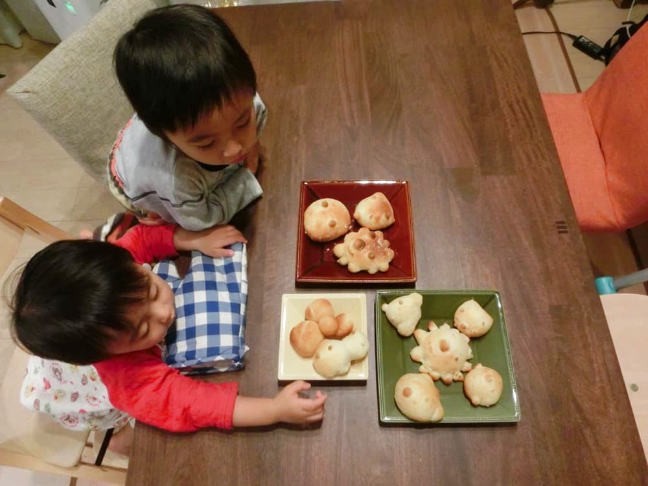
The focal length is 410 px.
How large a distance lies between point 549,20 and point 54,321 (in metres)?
2.85

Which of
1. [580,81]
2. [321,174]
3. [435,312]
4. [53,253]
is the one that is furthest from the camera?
[580,81]

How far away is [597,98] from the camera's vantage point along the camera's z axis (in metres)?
1.34

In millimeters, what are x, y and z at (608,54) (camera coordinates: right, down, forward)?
(1531, -1018, 2195)

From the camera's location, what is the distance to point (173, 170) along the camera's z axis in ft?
2.74

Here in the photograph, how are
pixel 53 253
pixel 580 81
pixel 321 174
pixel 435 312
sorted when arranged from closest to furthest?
pixel 53 253
pixel 435 312
pixel 321 174
pixel 580 81

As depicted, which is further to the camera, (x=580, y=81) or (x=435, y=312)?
(x=580, y=81)

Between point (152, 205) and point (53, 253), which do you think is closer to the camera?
point (53, 253)

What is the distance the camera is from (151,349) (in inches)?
32.5

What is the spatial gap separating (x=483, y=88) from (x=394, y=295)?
656 mm

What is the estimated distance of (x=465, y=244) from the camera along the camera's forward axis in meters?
0.91

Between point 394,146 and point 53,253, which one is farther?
point 394,146

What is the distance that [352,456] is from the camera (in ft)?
2.38

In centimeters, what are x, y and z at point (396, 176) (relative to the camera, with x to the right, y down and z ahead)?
(18, -16, 100)

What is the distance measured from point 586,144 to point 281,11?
1.06 meters

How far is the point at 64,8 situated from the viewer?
1.88 metres

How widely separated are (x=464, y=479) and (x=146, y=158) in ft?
2.84

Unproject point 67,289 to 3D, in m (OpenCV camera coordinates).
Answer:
(-0.43, 0.08, 0.69)

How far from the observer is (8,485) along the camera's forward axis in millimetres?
1440

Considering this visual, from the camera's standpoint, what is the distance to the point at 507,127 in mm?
1036

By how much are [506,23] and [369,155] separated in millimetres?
612

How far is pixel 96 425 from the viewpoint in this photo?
988 mm

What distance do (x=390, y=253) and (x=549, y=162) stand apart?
1.55 feet
